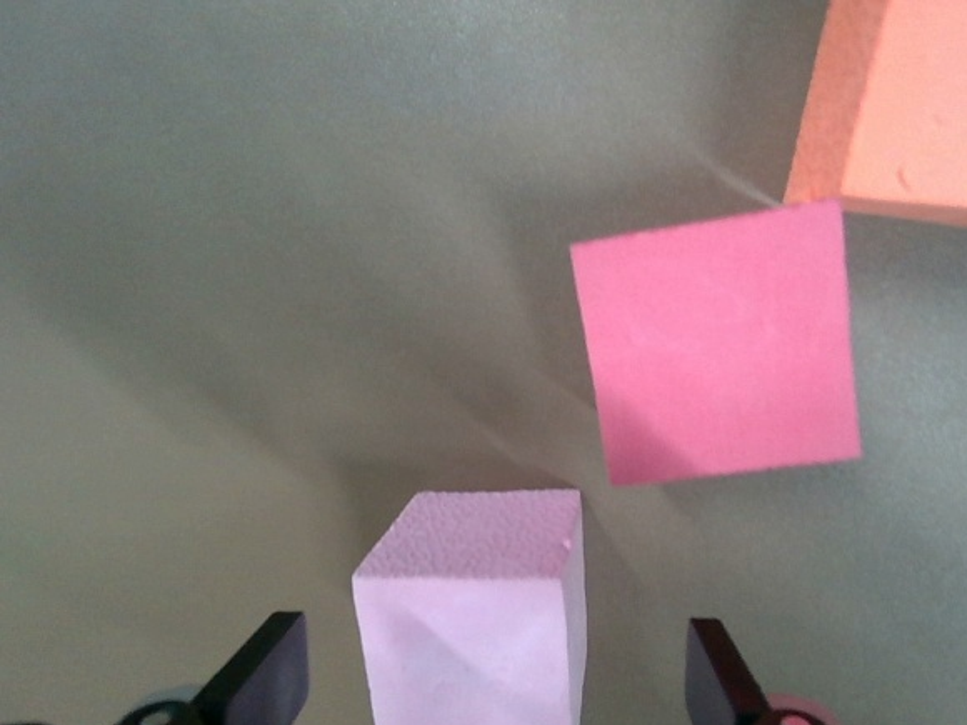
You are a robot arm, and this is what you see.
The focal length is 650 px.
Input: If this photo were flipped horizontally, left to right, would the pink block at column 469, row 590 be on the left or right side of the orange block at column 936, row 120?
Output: right
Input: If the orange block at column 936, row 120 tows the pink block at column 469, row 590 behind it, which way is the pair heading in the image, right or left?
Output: right
